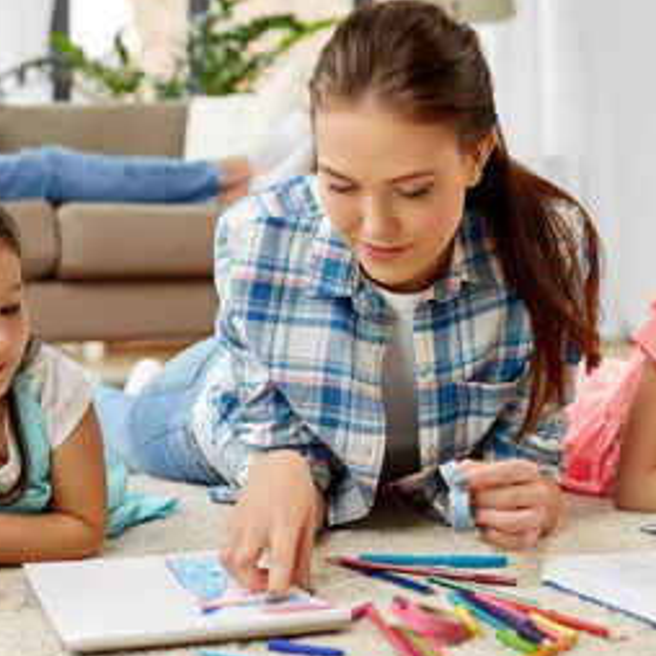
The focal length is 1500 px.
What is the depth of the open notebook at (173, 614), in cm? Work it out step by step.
Opposite edges: (51, 627), (348, 604)
Physical size across the view ≈ 21.8 cm
Apparent size = √((348 − 51)² + (627 − 604)²) = 298 px
Depth = focal length × physical size / apparent size = 1500 × 21.8 / 298 = 109.7 cm
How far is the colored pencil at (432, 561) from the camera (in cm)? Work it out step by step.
Opposite edges: (358, 559), (508, 561)
Physical size across the view ≈ 13.1 cm
Apparent size = √((508 − 358)² + (561 − 559)²) = 150 px
Depth = focal length × physical size / apparent size = 1500 × 13.1 / 150 = 131.0 cm
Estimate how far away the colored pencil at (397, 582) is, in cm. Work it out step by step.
Opposite edges: (362, 570), (433, 592)
Physical size across the view ≈ 6.2 cm
Apparent size = √((433 − 362)² + (592 − 570)²) = 74 px
Depth = focal length × physical size / apparent size = 1500 × 6.2 / 74 = 125.7 cm
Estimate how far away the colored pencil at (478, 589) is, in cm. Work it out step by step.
Opposite edges: (429, 577), (540, 603)
Physical size across the view ≈ 9.3 cm
Apparent size = √((540 − 429)² + (603 − 577)²) = 114 px
Depth = focal length × physical size / apparent size = 1500 × 9.3 / 114 = 122.4 cm
